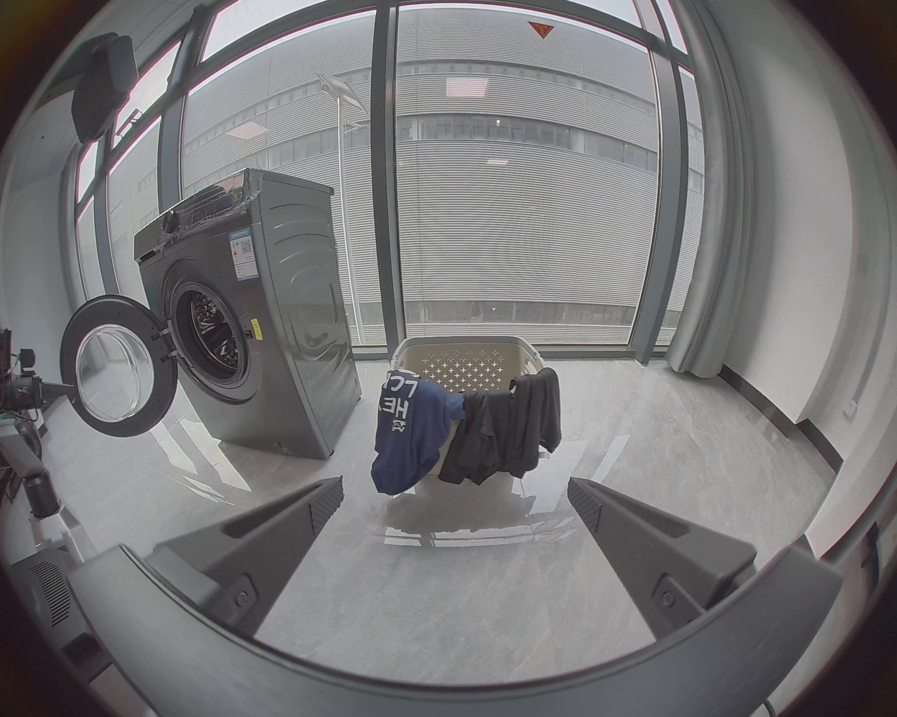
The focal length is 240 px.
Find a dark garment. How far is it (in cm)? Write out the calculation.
Position in the image: (502, 429)
Opposite edges: (449, 448), (560, 414)
Size in the image = √((560 - 449)² + (448 - 414)²) = 116 px
True size ≈ 27.8 cm
Depth = focal length · true size / size in the image = 240 · 27.8 / 116 = 57.5 cm
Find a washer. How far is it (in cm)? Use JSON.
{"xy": [238, 265], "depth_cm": 41.0}
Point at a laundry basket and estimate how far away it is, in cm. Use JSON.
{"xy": [459, 364], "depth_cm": 78.1}
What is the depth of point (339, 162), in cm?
90.2
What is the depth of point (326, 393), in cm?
72.7
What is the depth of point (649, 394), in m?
1.01
